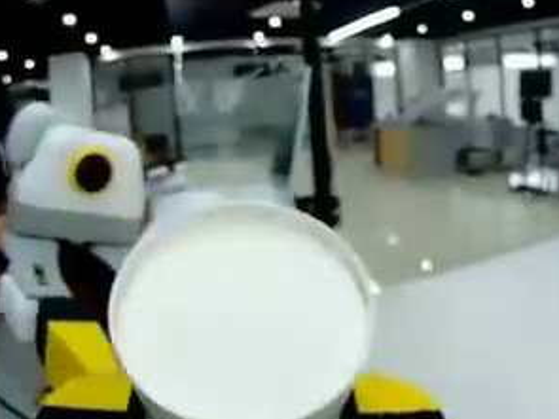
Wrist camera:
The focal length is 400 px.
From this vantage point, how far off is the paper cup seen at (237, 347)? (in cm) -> about 7.6 centimetres
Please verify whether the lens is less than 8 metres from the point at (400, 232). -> yes
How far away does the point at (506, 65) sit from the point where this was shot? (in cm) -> about 482.2 centimetres
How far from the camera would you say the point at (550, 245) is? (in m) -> about 0.837 metres
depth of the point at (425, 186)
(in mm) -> about 4872 millimetres
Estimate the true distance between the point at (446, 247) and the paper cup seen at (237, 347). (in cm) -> about 332.3 centimetres
